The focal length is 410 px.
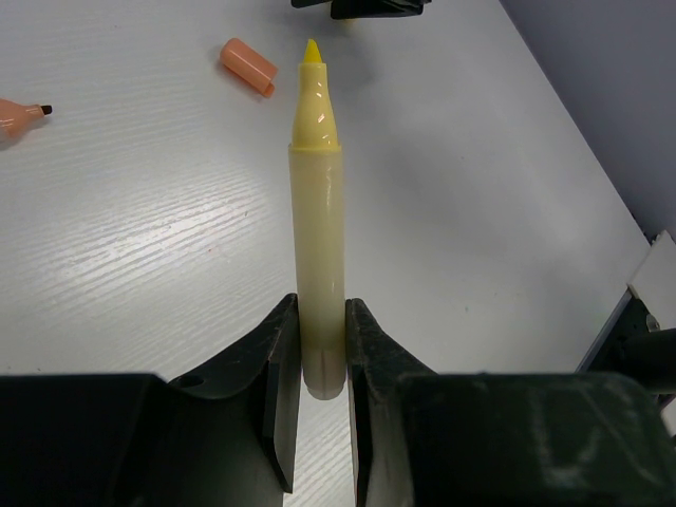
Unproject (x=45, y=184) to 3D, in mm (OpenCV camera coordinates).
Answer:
(-158, -40, 219)

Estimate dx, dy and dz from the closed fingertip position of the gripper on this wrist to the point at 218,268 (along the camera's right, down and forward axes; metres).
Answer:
(-0.069, -0.011, 0.104)

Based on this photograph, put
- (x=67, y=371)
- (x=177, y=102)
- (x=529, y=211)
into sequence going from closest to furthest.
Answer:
(x=67, y=371) → (x=177, y=102) → (x=529, y=211)

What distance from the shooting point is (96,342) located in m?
0.208

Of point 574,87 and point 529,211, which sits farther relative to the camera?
point 574,87

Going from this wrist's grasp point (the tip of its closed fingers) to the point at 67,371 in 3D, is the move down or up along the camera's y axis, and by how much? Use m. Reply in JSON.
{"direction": "down", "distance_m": 0.038}

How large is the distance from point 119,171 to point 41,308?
0.088 m

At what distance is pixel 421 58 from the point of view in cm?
44.3

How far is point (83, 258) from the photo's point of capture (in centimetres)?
21.8

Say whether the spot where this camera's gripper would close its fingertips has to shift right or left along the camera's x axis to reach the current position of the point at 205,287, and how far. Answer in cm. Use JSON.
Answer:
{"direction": "left", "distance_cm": 7.5}

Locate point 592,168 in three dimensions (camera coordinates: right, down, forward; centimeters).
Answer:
(35.2, -12.8, 57.4)

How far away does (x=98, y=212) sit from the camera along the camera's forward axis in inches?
9.00

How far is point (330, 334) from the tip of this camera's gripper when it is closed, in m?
0.031

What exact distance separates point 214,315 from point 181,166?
0.322ft

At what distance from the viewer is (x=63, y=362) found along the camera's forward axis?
0.652 feet

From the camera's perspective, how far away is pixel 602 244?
0.516m

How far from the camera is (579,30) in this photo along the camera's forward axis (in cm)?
59.3

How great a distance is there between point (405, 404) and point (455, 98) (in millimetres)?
473

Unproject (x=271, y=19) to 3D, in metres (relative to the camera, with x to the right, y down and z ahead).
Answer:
(-0.058, -0.203, 0.346)

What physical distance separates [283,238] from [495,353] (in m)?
0.209

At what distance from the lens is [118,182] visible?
239 mm

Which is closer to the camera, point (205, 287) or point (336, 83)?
point (205, 287)

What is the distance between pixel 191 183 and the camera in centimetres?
26.3

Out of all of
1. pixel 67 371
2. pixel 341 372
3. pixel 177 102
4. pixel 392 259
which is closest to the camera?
pixel 341 372

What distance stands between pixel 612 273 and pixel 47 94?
1.905 ft

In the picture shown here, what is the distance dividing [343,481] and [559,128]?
62.1 cm

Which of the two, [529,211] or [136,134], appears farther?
[529,211]
